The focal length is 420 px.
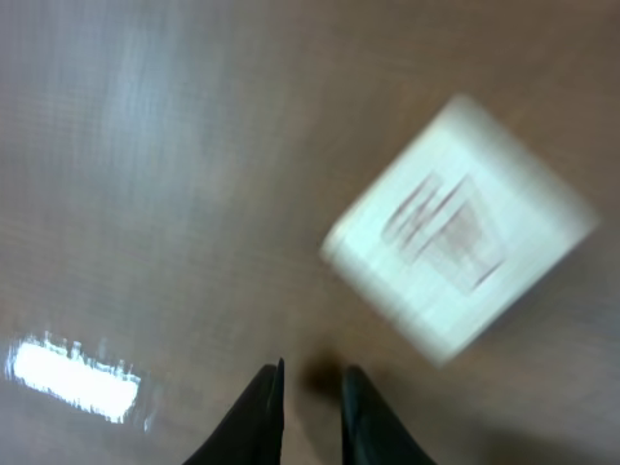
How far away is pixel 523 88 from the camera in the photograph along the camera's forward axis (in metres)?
0.093

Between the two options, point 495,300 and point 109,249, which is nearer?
point 495,300

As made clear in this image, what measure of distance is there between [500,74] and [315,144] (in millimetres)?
45

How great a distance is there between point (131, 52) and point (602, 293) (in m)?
0.129

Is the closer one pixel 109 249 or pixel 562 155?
pixel 562 155

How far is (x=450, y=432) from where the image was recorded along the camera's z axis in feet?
0.324

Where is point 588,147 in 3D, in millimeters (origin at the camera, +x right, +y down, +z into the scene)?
(61, -19, 91)

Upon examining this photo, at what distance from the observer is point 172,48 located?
0.355ft

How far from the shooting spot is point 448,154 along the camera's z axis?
0.224 feet

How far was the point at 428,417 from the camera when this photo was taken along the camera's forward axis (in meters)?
0.100

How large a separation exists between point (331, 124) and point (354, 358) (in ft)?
0.187

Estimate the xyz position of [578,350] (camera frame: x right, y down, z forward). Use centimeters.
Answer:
(6.0, 2.7, 9.3)

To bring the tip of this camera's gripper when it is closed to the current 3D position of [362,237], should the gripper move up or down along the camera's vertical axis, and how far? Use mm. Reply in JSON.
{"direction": "up", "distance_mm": 34}

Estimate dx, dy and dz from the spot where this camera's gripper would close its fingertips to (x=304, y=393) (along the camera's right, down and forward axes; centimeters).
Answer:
(-0.2, 0.6, 1.0)

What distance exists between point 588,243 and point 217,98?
94 mm

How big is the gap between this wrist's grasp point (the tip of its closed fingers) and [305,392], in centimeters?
1.1

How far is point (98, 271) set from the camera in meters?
0.114

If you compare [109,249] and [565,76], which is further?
[109,249]

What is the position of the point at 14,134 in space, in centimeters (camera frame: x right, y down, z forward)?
(-8.3, -2.8, 11.8)

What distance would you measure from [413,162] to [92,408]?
0.357 ft

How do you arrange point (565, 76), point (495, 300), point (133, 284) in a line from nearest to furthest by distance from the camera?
point (495, 300), point (565, 76), point (133, 284)

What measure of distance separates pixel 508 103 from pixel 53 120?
118 mm

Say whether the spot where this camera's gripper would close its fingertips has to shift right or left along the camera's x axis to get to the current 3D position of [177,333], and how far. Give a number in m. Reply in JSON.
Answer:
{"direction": "left", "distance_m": 0.035}

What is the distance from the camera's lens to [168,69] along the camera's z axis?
0.109 m

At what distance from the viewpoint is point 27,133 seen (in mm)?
117

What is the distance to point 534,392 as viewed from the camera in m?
0.095

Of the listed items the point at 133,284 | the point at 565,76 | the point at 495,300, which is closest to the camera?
the point at 495,300
